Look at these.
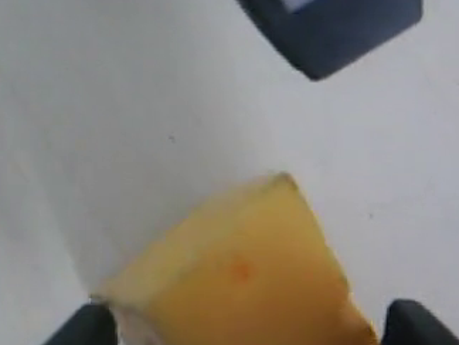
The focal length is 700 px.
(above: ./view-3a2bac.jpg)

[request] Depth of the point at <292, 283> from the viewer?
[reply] 11.6 centimetres
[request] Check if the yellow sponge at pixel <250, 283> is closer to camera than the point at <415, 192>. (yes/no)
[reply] yes
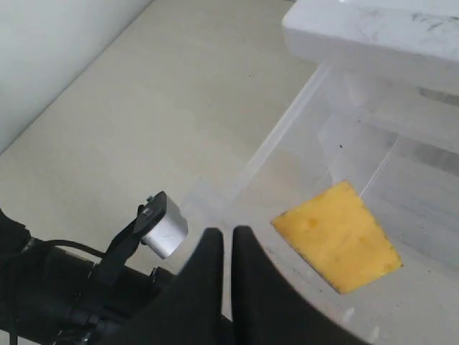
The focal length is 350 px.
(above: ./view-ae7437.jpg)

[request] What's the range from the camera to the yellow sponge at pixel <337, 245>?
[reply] 15.0 centimetres
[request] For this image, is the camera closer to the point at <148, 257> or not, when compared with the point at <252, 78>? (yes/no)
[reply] yes
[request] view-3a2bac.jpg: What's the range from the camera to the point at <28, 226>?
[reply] 15.2 centimetres
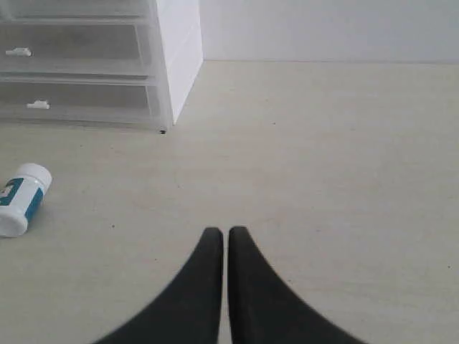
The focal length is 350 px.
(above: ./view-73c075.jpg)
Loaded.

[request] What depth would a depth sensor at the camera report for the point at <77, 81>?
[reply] 45.1 centimetres
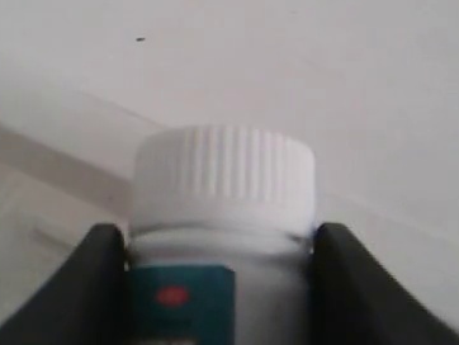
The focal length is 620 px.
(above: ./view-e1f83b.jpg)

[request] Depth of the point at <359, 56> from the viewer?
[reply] 17.7 centimetres
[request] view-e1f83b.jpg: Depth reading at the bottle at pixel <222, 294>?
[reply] 9.8 centimetres
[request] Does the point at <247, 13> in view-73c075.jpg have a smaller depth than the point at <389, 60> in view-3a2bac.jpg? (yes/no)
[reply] no
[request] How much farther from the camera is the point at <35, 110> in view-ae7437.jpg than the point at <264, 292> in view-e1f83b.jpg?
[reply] 56.9 centimetres
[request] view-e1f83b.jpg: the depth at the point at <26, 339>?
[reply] 8.0 centimetres
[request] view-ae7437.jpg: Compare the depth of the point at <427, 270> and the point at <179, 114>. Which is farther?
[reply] the point at <179, 114>
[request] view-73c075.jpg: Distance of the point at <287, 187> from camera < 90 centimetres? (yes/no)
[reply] yes
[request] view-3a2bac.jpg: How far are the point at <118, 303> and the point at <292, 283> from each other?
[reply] 3.2 centimetres
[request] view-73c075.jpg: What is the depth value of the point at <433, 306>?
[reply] 26.9 centimetres
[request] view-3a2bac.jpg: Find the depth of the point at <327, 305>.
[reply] 11.8 centimetres
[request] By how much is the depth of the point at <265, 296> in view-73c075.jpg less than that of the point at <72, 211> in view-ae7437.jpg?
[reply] 42.2 centimetres
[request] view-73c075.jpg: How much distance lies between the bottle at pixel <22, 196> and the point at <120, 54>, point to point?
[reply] 19.5 centimetres
